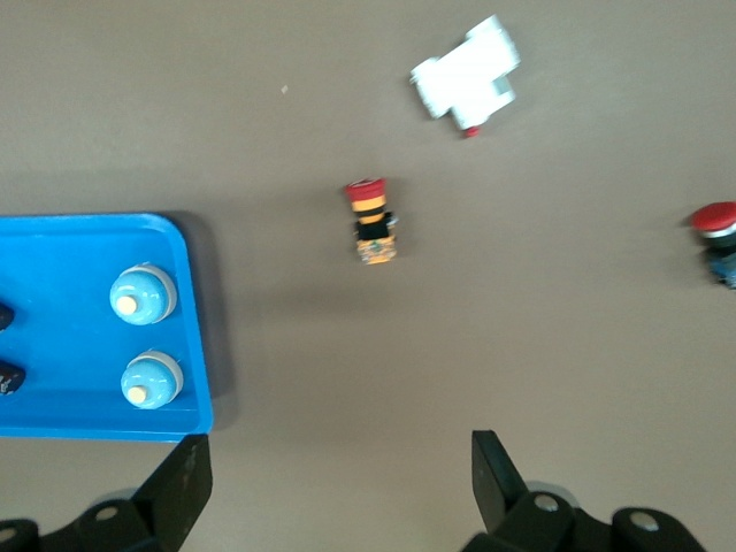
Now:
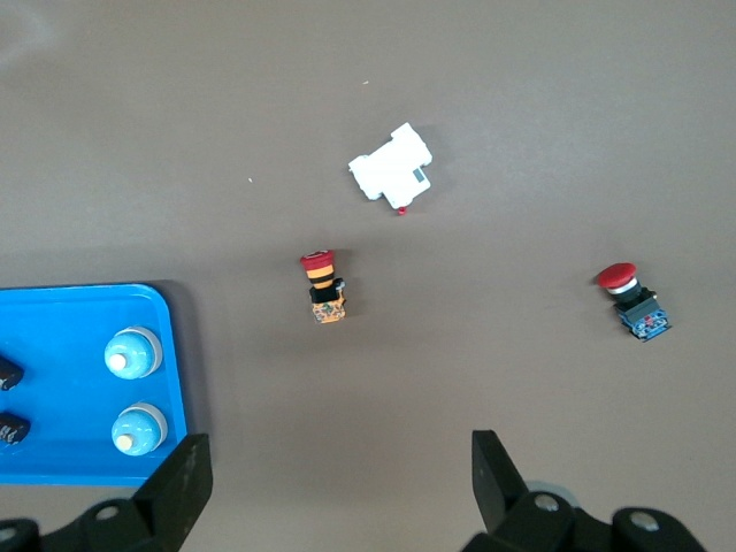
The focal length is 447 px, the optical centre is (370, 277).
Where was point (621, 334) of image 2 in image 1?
[709, 283]
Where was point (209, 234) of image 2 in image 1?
[234, 155]
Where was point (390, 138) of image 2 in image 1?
[465, 38]
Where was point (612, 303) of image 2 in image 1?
[704, 247]
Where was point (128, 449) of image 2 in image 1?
[141, 402]
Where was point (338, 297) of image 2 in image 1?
[389, 234]
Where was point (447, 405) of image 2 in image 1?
[503, 358]
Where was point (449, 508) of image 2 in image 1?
hidden
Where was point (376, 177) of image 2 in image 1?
[447, 87]
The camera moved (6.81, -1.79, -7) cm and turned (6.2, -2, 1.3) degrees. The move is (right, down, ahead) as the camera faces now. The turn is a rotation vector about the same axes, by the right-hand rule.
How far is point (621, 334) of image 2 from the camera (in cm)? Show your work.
Match in image 1: (709, 283)
Lens distortion: small
With the camera's turn undone = (709, 283) rotated by (-6.2, 2, -1.3) degrees = (737, 324)
Disparity in x = 737 - 621 = 116 px
Pixels from centre = 737 - 370 = 367 px
Depth = (focal length · move right - pixels from centre · move ahead) / disparity = (447 · 6.81 - 367 · (-7)) / 116 = (3044.07 - (-2569)) / 116 = 5613.07 / 116 = 48.4 cm
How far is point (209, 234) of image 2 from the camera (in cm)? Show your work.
Match in image 1: (234, 155)
Lens distortion: small
With the camera's turn undone = (234, 155) rotated by (-6.2, 2, -1.3) degrees = (252, 209)
Disparity in x = 252 - 209 = 43 px
Pixels from centre = 252 - 370 = -118 px
Depth = (focal length · move right - pixels from centre · move ahead) / disparity = (447 · 6.81 - (-118) · (-7)) / 43 = (3044.07 - 826) / 43 = 2218.07 / 43 = 51.6 cm
